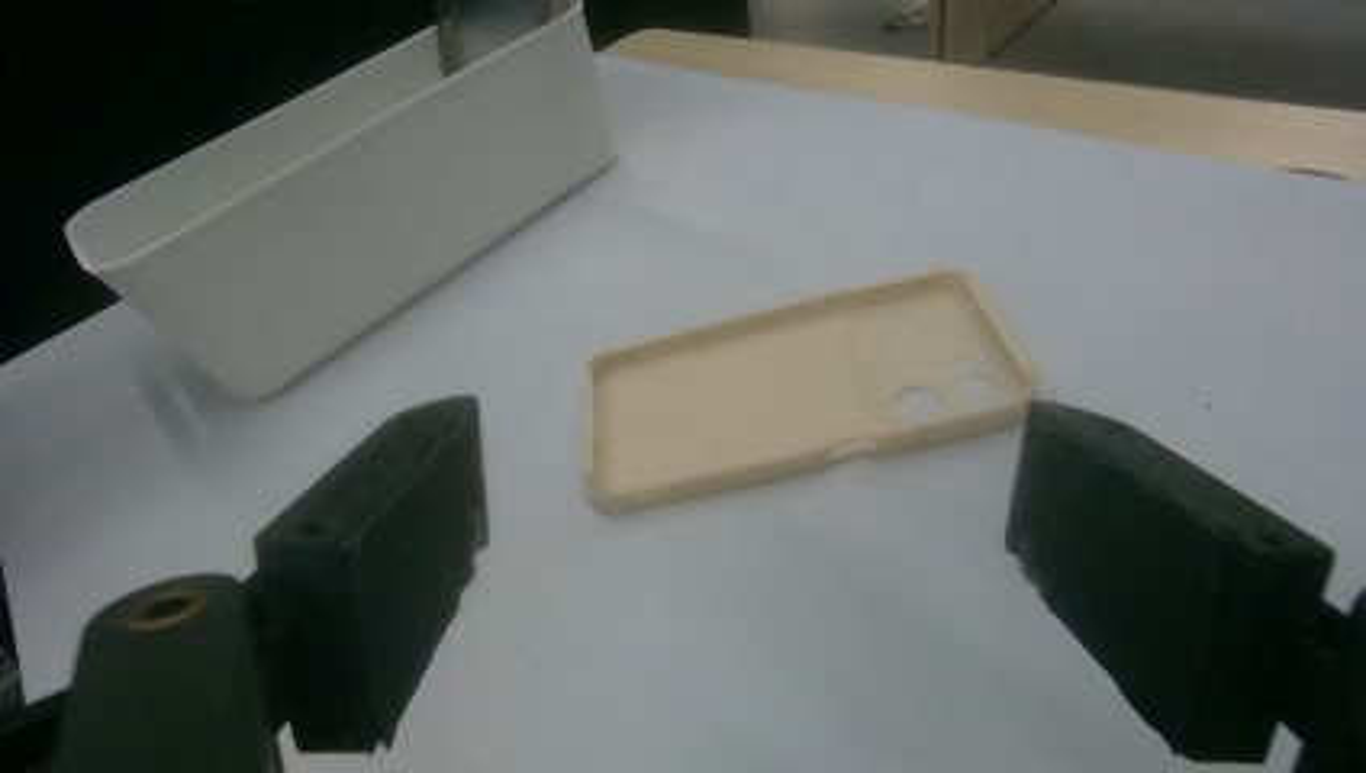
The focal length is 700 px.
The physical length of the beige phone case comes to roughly one hundred seventy-one millimetres.
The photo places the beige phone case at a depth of two hundred seventy-eight millimetres.
